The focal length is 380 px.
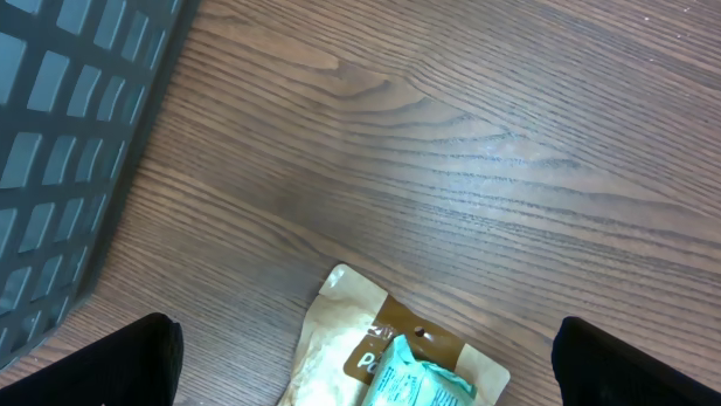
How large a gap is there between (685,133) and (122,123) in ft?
1.23

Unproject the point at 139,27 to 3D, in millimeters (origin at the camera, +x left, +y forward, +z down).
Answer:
(121, 205, -96)

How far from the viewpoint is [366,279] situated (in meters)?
0.28

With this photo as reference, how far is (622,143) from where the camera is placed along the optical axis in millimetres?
266

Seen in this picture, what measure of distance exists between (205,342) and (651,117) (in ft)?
1.19

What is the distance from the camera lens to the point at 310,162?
274mm

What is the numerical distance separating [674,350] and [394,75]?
0.29 meters

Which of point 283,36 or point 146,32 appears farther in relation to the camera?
point 283,36

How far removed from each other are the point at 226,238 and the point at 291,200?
5.7cm

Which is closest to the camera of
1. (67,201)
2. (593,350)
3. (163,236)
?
(593,350)

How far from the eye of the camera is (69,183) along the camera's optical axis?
20.2 cm

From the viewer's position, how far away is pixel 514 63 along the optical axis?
0.27 m

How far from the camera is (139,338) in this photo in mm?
85

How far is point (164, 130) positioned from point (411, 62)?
18.5 cm

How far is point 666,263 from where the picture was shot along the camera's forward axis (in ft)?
0.89

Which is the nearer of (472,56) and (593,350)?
(593,350)

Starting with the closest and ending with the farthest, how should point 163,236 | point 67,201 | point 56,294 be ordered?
1. point 67,201
2. point 56,294
3. point 163,236

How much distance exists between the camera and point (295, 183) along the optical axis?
275 mm

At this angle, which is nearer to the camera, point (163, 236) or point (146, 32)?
point (146, 32)

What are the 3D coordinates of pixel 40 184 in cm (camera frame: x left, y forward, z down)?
(15.4, 18.0, -0.9)

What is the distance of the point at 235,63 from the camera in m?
0.27

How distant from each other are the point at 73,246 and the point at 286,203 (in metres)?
0.13

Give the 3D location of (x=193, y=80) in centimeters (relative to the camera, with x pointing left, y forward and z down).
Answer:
(12.0, 27.1, -8.8)
